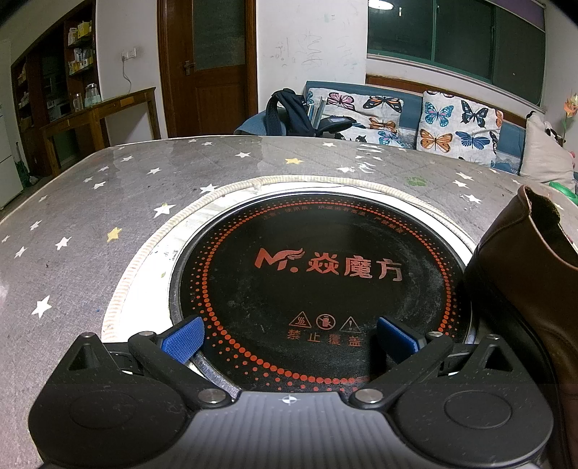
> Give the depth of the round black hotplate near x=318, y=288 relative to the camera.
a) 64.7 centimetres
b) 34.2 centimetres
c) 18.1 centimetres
c
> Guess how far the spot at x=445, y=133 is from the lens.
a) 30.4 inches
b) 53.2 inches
b
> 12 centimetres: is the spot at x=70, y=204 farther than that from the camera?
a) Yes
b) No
a
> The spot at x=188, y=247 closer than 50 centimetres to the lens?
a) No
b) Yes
b
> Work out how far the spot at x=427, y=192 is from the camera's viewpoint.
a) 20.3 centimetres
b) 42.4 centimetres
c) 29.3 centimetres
c
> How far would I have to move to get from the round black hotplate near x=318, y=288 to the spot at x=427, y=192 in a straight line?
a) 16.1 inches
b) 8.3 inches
b
